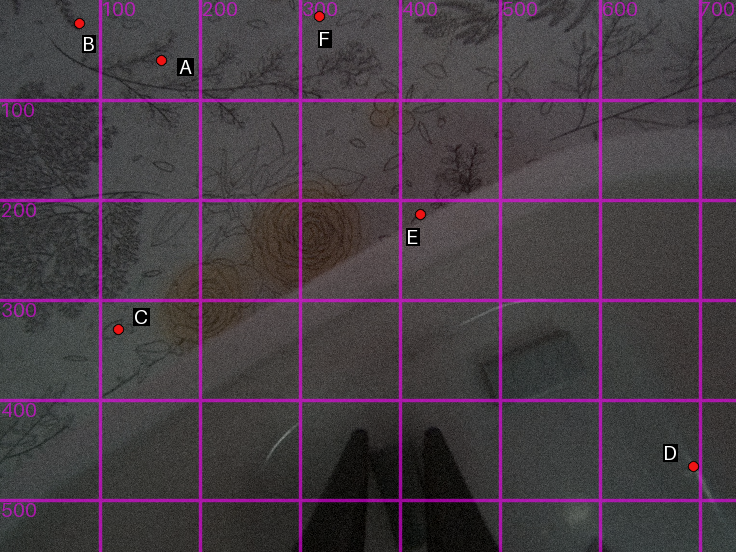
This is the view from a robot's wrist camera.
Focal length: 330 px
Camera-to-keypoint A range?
13 cm

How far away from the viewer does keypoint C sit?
12 cm

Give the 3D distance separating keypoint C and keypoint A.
10 cm

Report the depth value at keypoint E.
11 cm

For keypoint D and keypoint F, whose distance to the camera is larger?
keypoint F

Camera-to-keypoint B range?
14 cm

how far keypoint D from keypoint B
26 cm

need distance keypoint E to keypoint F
8 cm

